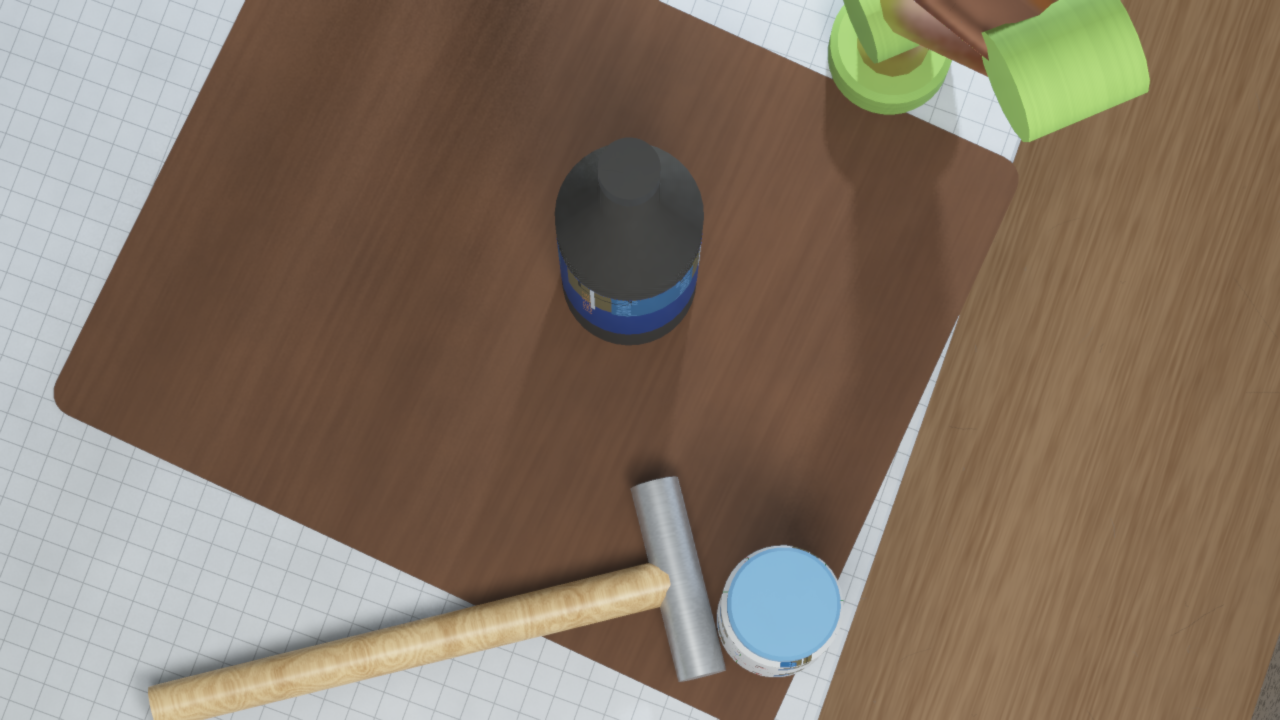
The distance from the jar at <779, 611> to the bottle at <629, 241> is 0.22 meters.
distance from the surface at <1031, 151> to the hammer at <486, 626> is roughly 0.84 meters
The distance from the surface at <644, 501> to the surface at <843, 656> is 0.65 meters.
